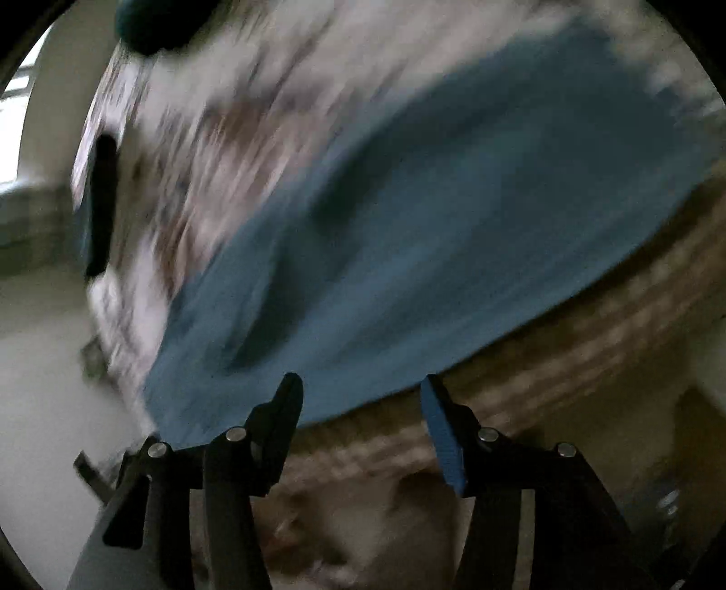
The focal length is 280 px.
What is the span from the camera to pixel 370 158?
4.84 inches

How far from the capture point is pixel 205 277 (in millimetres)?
194

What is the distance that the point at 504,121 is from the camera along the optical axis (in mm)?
92

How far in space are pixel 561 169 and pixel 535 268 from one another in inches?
1.94

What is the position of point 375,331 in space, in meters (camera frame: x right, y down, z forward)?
(0.008, 0.014, 0.147)

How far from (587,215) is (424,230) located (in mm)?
81

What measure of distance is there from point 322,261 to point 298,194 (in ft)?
0.136

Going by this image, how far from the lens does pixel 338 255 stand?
0.145 meters

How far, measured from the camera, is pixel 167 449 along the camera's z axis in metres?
0.062

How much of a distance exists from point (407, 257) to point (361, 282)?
2.8 centimetres

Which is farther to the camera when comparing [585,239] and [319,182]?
[319,182]

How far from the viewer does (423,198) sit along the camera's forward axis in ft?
0.392

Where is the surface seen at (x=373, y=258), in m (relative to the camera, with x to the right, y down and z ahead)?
(0.007, -0.023, 0.137)

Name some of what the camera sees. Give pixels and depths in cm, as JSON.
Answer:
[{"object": "pants", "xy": [453, 218], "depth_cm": 11.5}]

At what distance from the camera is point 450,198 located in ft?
0.374

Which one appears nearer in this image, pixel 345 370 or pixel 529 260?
pixel 529 260

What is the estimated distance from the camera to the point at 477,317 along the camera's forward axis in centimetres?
12.4
